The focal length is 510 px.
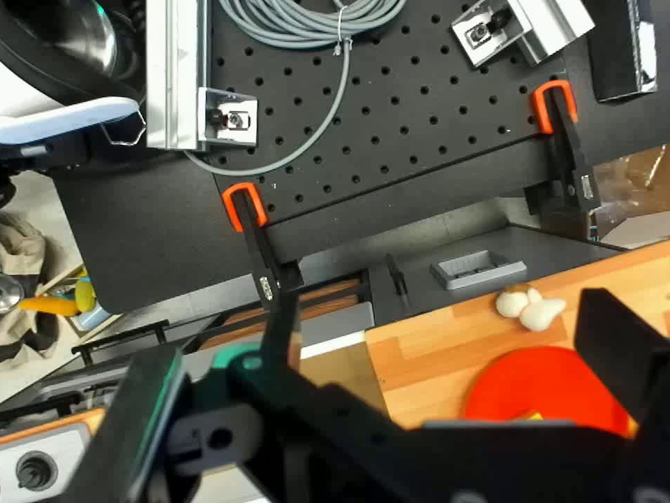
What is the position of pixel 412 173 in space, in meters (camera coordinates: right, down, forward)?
(0.089, -0.089, 0.581)

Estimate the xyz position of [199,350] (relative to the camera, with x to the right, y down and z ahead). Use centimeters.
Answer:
(-22.7, 16.6, 86.7)

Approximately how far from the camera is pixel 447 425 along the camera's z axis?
0.331 feet

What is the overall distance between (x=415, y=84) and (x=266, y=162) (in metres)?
0.189

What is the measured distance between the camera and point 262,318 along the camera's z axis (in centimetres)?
104.0

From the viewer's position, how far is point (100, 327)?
1126mm

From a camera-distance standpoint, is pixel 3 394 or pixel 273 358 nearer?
pixel 273 358

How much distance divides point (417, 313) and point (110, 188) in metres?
0.391

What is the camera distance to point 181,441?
0.351 ft

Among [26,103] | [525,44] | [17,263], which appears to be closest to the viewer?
[26,103]

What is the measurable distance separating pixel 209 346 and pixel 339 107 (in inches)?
19.84

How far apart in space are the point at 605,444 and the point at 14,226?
4.385 feet

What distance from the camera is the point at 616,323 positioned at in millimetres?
136

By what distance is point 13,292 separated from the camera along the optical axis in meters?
1.138

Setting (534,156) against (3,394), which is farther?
(3,394)

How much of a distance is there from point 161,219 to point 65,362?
2.744 feet

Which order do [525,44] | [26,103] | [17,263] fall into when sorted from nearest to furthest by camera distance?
[26,103] < [525,44] < [17,263]

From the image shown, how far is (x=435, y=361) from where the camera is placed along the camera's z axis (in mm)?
605

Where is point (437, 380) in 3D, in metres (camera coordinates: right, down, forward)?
(0.123, 0.154, 0.608)

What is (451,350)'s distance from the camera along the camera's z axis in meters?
0.602

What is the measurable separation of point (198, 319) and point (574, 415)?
0.892 m

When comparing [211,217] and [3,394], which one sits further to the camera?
[3,394]

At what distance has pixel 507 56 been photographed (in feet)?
1.829
